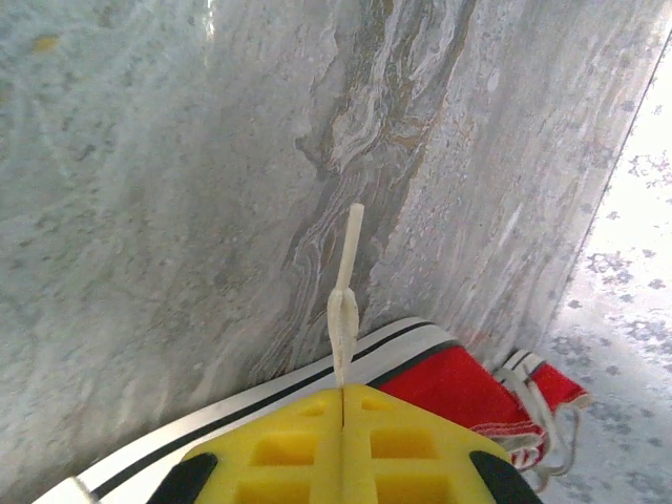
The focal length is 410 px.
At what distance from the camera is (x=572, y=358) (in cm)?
51.6

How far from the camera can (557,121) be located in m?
0.266

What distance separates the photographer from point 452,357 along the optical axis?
186mm

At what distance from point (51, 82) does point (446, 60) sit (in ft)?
0.431

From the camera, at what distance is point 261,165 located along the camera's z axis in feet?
0.371

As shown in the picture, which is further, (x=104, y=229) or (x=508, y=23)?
(x=508, y=23)

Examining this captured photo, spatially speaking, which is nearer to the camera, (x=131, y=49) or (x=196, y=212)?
(x=131, y=49)

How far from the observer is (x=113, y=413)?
10.9 centimetres

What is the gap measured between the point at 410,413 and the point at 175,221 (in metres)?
0.070

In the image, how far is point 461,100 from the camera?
0.173 metres

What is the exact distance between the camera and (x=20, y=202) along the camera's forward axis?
0.077 meters

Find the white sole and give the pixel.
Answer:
(316, 383)

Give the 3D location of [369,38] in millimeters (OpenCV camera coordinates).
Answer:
(10, -65, 124)

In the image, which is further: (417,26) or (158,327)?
(417,26)

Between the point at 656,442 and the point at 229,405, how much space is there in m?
0.551

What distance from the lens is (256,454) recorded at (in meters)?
0.069

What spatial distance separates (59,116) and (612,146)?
46.6cm

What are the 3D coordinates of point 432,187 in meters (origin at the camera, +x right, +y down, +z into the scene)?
(0.042, -0.029, 0.182)
